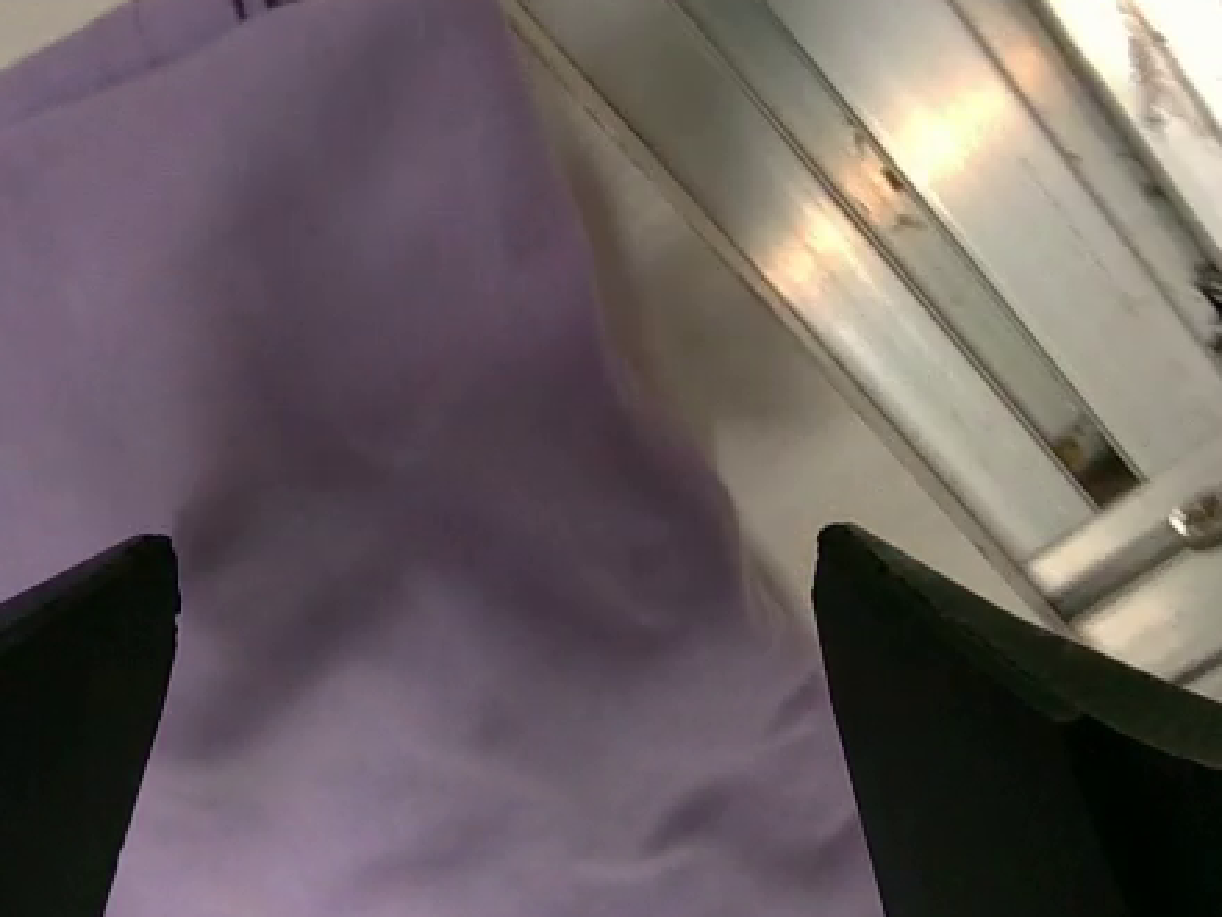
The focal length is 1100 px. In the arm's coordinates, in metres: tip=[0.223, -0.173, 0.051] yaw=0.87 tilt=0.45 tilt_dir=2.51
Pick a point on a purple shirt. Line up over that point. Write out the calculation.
Purple shirt: at (334, 573)
Spot straight below the gripper: (500, 505)
Offset right in the picture: about -0.024 m
Offset up in the picture: about -0.010 m
Picture right, in the arm's axes = (cos(yaw), sin(yaw)) = (cos(0.87), sin(0.87)) = (0.645, 0.764)
Picture up, in the arm's axes = (-sin(yaw), cos(yaw)) = (-0.764, 0.645)
Move = offset right * picture right + offset up * picture up = -0.024 * (0.645, 0.764) + (-0.010) * (-0.764, 0.645) = (-0.008, -0.025) m
Goal = tip + move = (0.223, -0.173) + (-0.008, -0.025) = (0.215, -0.198) m
Length of the move = sqrt((-0.008)^2 + (-0.025)^2) = 0.026 m
Lined up before moving (within 0.02 m)? 0.026 >= 0.02, so no
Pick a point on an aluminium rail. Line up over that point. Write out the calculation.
Aluminium rail: at (890, 184)
Spot straight below the gripper: (500, 505)
Offset right in the picture: about 0.060 m
Offset up in the picture: about 0.040 m
Picture right, in the arm's axes = (cos(yaw), sin(yaw)) = (cos(0.87), sin(0.87)) = (0.645, 0.764)
Picture up, in the arm's axes = (-sin(yaw), cos(yaw)) = (-0.764, 0.645)
Move = offset right * picture right + offset up * picture up = 0.060 * (0.645, 0.764) + 0.040 * (-0.764, 0.645) = (0.008, 0.072) m
Goal = tip + move = (0.223, -0.173) + (0.008, 0.072) = (0.231, -0.101) m
Length of the move = sqrt(0.008^2 + 0.072^2) = 0.072 m
Lined up before moving (within 0.02 m)? 0.072 >= 0.02, so no
